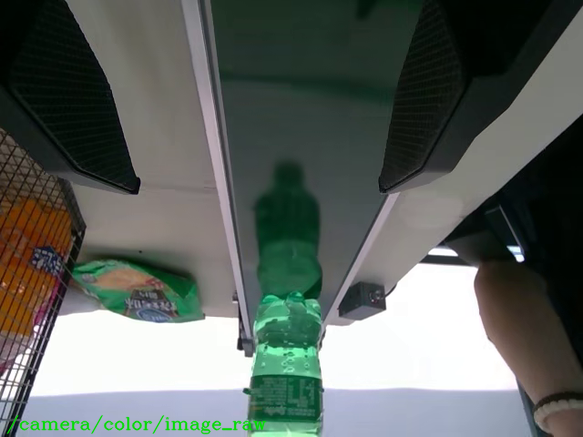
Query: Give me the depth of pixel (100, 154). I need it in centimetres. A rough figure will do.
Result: I'd say 8 cm.
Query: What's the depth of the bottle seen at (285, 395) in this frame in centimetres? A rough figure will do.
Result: That's 26 cm.
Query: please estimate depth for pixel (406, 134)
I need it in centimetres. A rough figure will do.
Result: It's about 8 cm away.
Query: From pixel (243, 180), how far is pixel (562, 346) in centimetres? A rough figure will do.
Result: Around 50 cm.
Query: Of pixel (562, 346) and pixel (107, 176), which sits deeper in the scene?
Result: It would be pixel (562, 346).
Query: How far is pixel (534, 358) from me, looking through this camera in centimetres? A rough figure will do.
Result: It's about 46 cm away.
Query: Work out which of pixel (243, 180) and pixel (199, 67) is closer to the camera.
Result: That would be pixel (199, 67).
